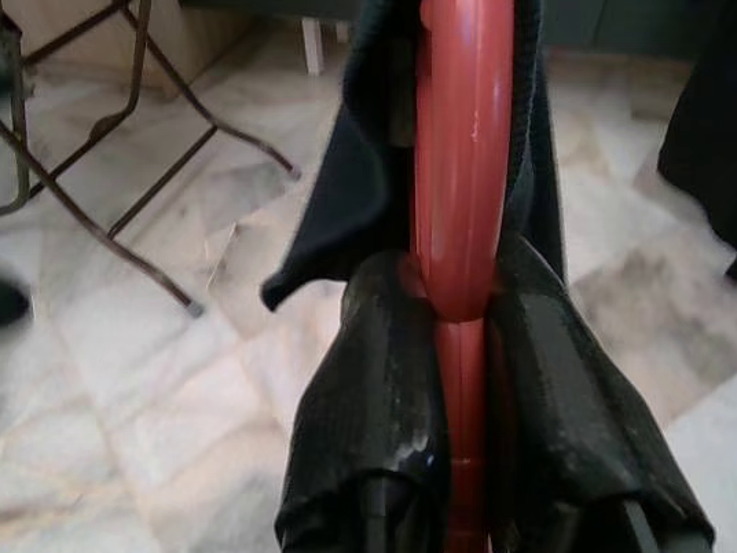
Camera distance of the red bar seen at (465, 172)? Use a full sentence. Relative to the camera, the red bar seen at (465, 172) sits at a depth of 66 millimeters.
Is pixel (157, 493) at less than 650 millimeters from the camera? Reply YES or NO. NO.
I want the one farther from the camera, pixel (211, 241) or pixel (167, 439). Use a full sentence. Of pixel (211, 241) and pixel (167, 439), the one with the larger depth is pixel (211, 241).
